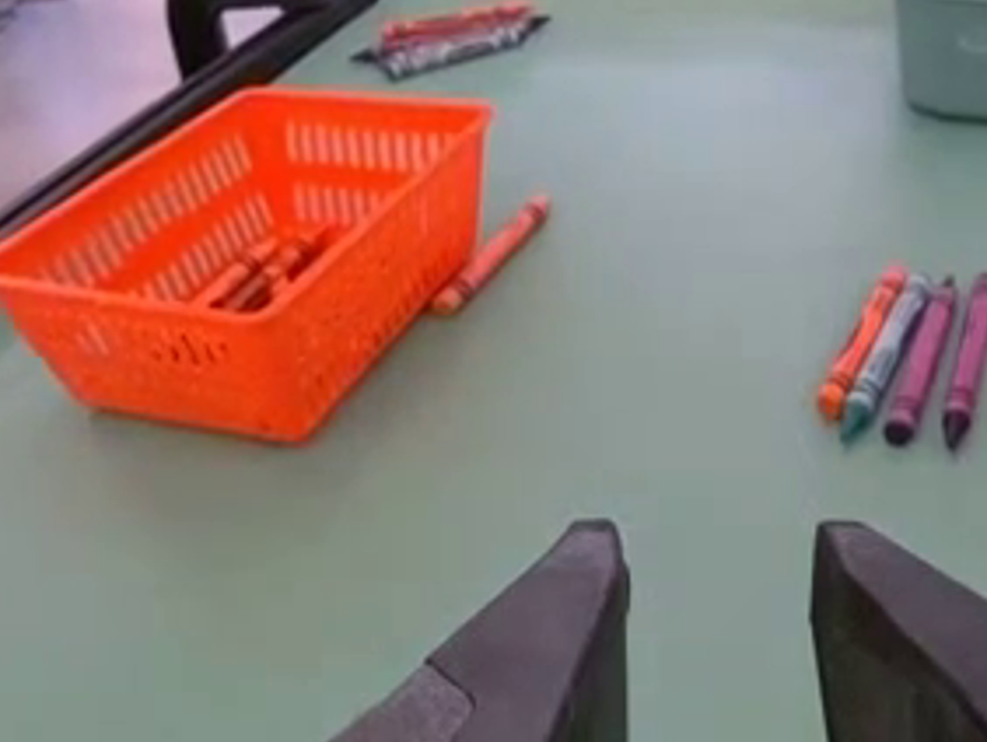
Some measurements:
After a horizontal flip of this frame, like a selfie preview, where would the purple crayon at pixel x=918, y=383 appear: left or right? Left.
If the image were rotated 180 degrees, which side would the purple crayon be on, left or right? Left.
